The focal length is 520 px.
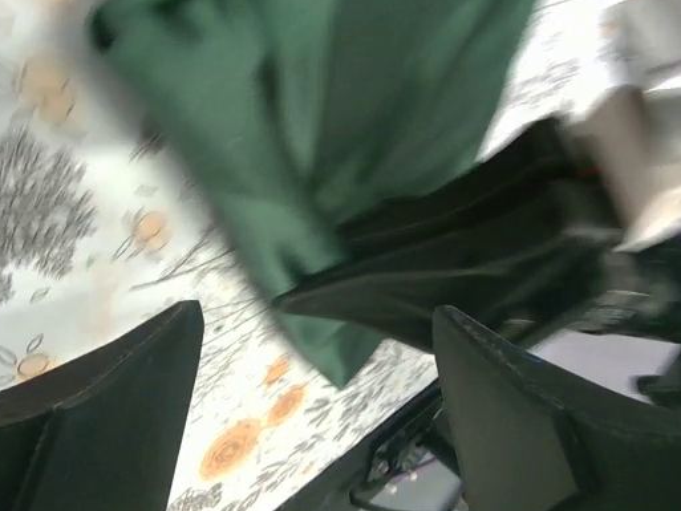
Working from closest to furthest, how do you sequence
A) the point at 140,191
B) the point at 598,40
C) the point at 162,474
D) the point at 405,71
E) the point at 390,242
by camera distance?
1. the point at 162,474
2. the point at 140,191
3. the point at 390,242
4. the point at 405,71
5. the point at 598,40

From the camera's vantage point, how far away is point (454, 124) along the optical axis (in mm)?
290

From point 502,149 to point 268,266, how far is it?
0.333 feet

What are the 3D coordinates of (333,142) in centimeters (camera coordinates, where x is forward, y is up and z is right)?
(22.6, 4.9, -0.3)

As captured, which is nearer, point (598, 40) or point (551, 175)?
point (551, 175)

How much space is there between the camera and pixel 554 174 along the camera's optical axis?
19.0cm

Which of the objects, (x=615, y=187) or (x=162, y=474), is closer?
(x=162, y=474)

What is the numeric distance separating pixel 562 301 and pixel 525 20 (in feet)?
0.567

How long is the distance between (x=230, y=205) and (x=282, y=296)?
54mm

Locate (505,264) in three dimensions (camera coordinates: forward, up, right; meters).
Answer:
(0.188, -0.003, 0.059)

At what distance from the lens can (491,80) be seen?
0.297 meters

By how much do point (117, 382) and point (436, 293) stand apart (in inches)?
5.82

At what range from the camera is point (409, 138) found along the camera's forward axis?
263mm

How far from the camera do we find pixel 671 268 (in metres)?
0.217

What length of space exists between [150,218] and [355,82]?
0.102m

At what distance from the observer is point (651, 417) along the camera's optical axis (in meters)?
0.073

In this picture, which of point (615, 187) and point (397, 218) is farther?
point (397, 218)

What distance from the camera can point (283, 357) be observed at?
0.931 feet

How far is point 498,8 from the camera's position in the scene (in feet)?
0.877

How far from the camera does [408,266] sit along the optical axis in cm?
20.6

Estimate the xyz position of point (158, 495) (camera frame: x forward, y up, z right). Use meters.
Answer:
(0.113, -0.053, -0.040)

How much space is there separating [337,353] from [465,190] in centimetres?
12.8

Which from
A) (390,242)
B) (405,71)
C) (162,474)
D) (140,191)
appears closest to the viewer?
(162,474)
